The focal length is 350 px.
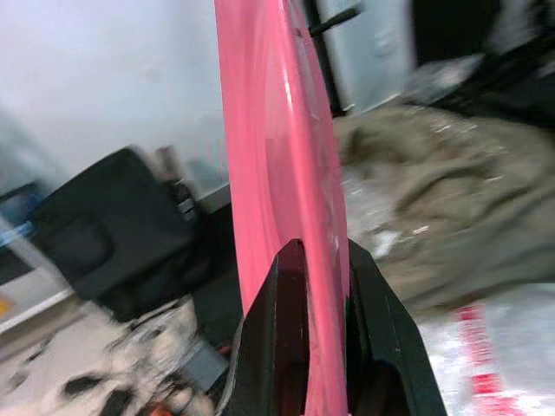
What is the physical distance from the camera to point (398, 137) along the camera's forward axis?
83.5 centimetres

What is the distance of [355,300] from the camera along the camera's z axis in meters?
0.074

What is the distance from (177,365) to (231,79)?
1.052 meters

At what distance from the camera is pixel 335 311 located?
0.074 m

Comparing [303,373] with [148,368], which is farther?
[148,368]

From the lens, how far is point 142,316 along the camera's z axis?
3.994 ft

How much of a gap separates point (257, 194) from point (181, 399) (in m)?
0.982

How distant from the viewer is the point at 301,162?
0.072m

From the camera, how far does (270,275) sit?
80mm

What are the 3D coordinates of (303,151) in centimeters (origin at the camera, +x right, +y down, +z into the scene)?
(0.5, -1.1, 7.2)

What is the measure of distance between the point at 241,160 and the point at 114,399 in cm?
111.6

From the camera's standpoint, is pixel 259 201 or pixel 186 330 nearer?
pixel 259 201

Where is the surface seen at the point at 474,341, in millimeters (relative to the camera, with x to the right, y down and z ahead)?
(364, 252, 644)

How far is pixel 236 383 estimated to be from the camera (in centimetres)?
6.3

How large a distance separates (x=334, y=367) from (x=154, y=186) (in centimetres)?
107.1

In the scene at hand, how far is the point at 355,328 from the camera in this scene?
71mm

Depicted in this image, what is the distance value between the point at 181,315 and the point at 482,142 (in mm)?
1013

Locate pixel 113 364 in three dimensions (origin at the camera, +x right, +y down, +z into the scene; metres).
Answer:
(-0.534, 0.516, 1.126)

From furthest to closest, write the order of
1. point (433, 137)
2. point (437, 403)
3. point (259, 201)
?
point (433, 137) > point (259, 201) > point (437, 403)

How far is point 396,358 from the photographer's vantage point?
6.5 cm

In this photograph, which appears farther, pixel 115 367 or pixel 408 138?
pixel 115 367

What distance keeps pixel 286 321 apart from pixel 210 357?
3.439 feet

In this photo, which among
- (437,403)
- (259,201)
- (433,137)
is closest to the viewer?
(437,403)
